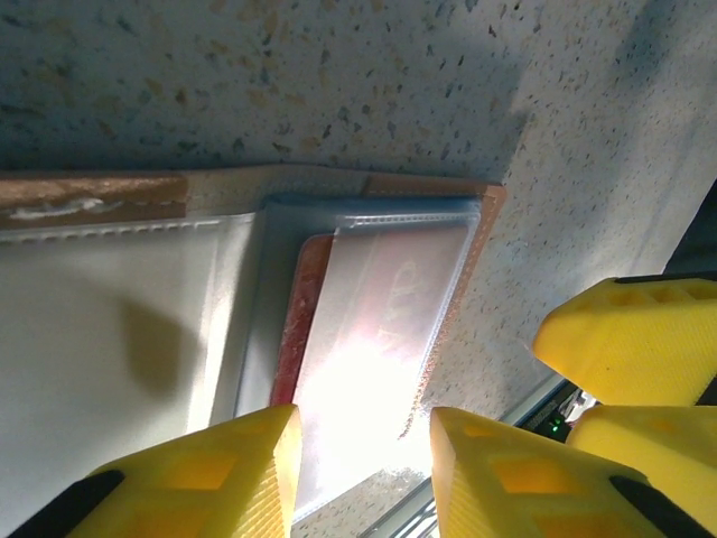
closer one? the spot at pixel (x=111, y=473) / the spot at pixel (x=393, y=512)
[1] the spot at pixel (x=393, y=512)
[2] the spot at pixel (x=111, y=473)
2
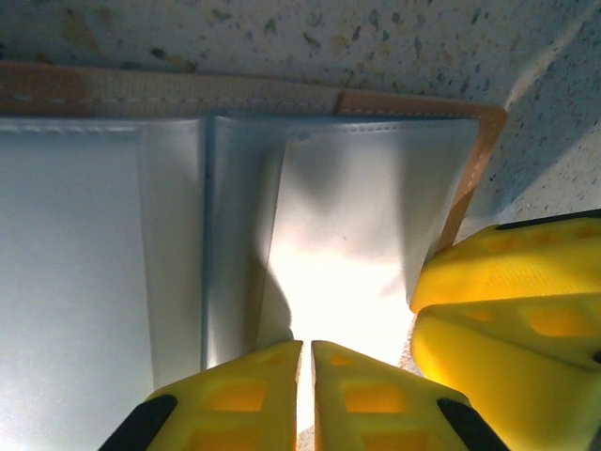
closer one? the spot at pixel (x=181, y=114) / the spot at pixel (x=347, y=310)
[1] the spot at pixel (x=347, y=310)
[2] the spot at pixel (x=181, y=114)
2
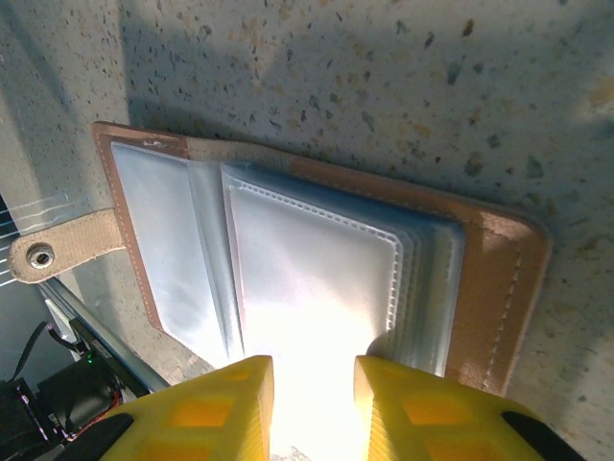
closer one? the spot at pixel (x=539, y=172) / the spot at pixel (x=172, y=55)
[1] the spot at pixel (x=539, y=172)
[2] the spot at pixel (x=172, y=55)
1
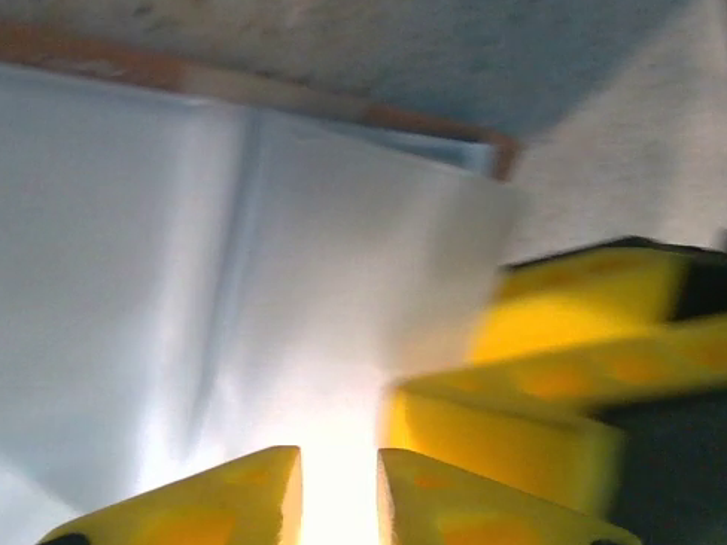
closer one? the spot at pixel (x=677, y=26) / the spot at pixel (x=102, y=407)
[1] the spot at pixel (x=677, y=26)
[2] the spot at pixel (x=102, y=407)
2
